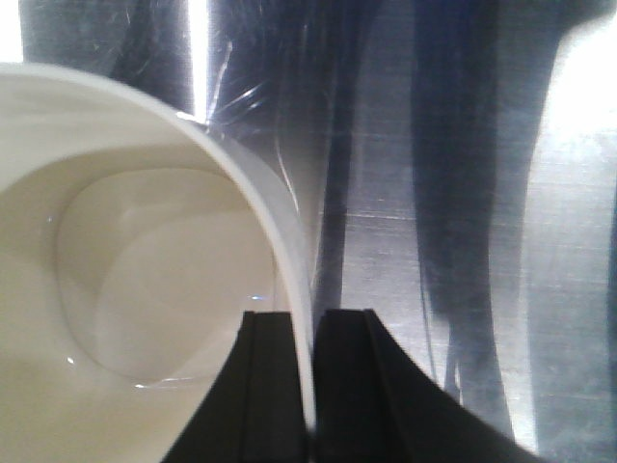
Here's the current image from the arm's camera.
Is the surface at x=512, y=338 nearer to the camera than the surface at x=427, y=390, or the other way round?
a. the surface at x=512, y=338
b. the surface at x=427, y=390
b
Check whether the surface at x=468, y=289 lies at a greater depth than the surface at x=286, y=369.
a. No
b. Yes
b
Estimate the distance between the camera and the surface at x=219, y=101.
a. 19 cm
b. 28 cm
c. 13 cm
a
What is the distance between the camera and the surface at x=467, y=374?
a. 2 cm
b. 8 cm
c. 18 cm
d. 4 cm
c
How far apart, point to point, are the surface at x=286, y=369 and the surface at x=372, y=250?
a. 18 cm
b. 6 cm
c. 10 cm
c
Checking: how far is the surface at x=372, y=250 from my camera right now?
a. 19 cm
b. 9 cm
c. 4 cm
a
